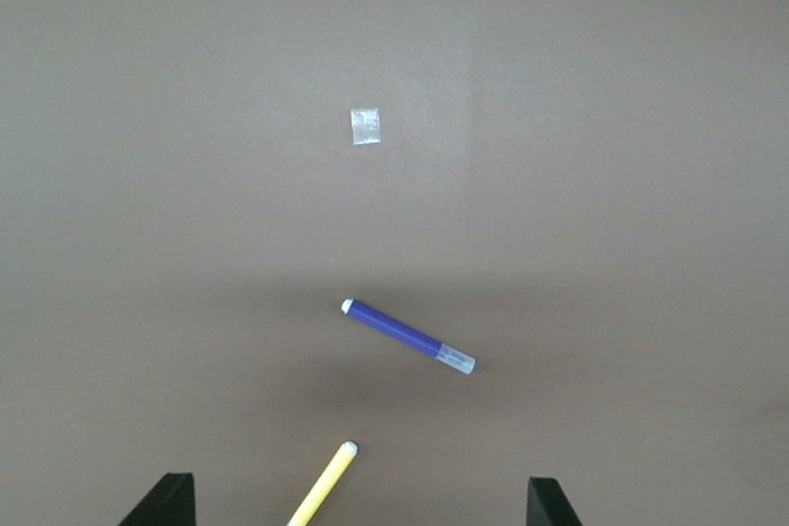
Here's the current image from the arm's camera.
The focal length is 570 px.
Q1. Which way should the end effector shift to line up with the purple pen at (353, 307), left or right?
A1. left

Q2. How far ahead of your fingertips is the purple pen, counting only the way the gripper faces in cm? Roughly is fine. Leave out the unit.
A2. 35

